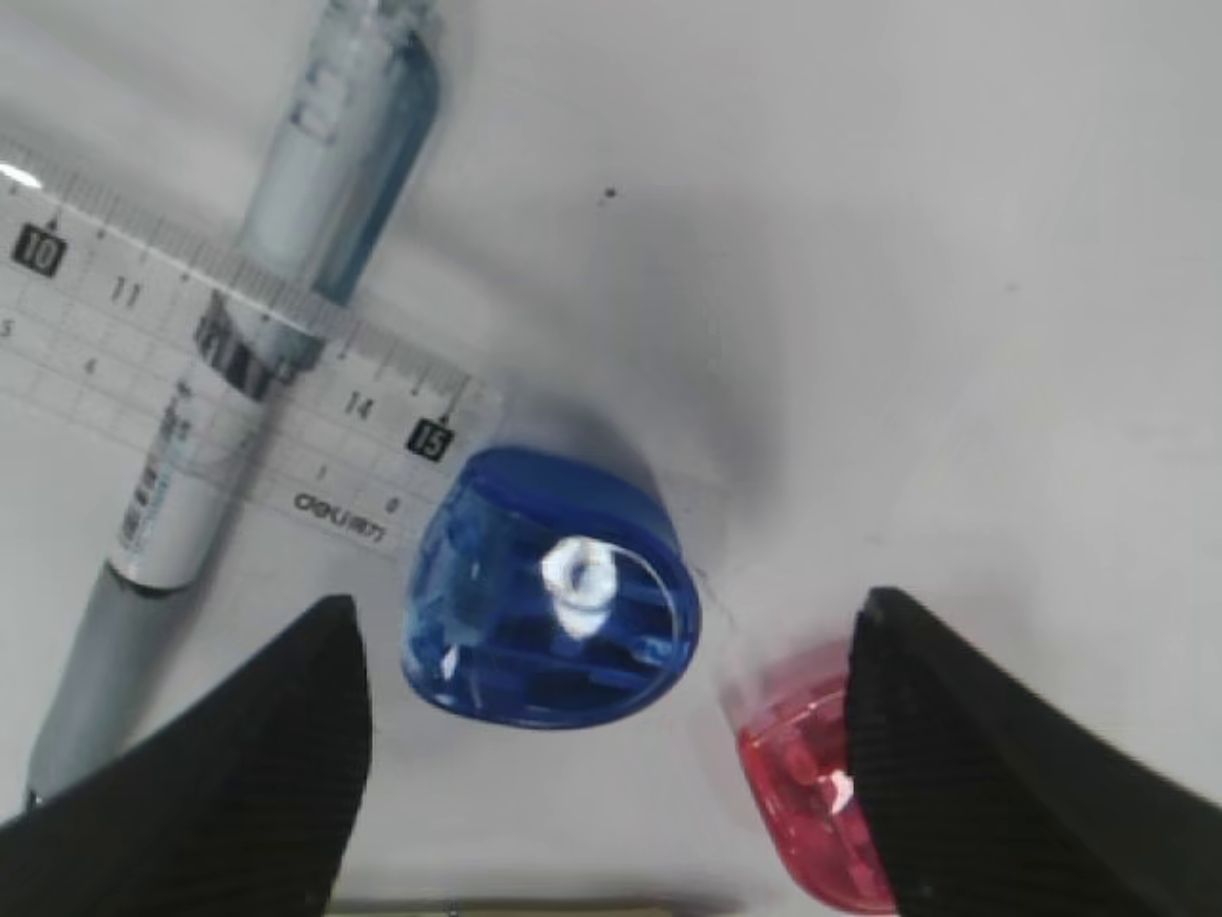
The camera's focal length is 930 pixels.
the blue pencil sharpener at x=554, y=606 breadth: 40 mm
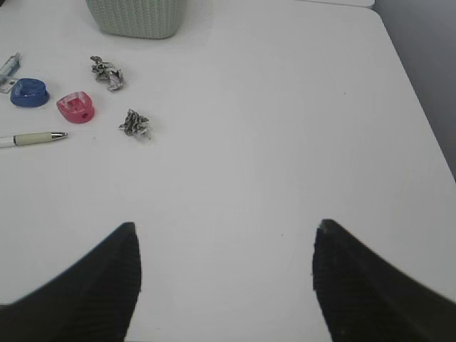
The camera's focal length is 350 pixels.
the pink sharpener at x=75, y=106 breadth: 37 mm
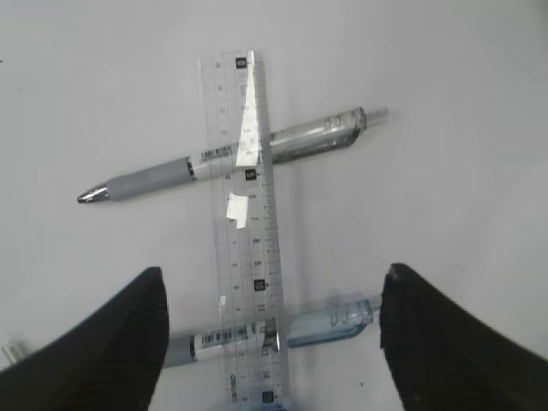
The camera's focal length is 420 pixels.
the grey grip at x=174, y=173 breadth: 11 mm
